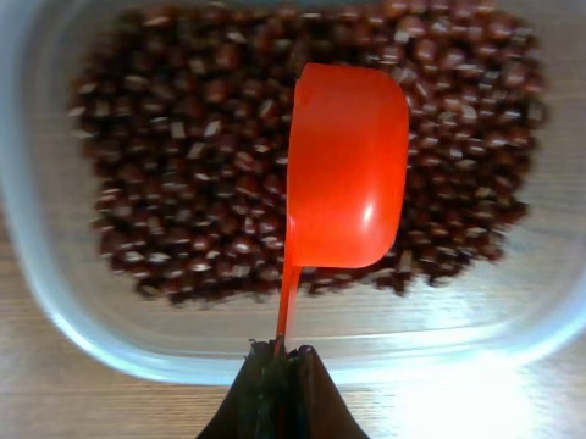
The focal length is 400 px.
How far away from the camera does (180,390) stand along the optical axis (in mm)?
203

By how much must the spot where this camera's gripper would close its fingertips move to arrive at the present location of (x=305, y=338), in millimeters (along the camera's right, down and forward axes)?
(7, 24, 99)

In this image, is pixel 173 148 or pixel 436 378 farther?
pixel 436 378

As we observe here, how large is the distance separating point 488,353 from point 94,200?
189mm

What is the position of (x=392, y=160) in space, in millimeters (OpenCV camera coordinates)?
(24, -15, 97)

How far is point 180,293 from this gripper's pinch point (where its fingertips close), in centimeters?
5.1

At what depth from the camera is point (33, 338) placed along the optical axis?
195 millimetres

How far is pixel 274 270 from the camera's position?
0.132m

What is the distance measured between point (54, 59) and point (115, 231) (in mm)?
49

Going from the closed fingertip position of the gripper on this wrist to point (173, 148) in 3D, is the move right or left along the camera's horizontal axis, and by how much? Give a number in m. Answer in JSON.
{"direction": "left", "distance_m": 0.035}

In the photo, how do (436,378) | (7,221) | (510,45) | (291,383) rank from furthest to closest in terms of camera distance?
(436,378)
(7,221)
(510,45)
(291,383)

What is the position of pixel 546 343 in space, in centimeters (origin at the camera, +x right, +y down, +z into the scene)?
(12.5, 6.1, 19.4)

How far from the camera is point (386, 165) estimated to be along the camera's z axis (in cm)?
9.6

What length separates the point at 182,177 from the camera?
120 mm

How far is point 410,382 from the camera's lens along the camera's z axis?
7.92 inches

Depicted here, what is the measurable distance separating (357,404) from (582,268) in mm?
127

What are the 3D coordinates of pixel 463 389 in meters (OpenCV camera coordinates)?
(0.087, 0.087, 0.202)

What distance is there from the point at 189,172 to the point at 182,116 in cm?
1.7

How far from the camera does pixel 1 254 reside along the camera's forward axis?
0.183 m

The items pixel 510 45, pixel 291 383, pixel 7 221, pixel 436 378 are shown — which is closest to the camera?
pixel 291 383

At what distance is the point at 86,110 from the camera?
4.27 inches

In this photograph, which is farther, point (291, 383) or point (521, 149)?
point (521, 149)

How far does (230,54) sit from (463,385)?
0.191 m

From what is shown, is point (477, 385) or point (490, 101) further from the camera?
point (477, 385)

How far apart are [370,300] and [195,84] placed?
125mm

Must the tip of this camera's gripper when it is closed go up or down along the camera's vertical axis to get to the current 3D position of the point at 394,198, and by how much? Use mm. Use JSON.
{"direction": "up", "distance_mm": 40}

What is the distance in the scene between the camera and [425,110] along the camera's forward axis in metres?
0.122
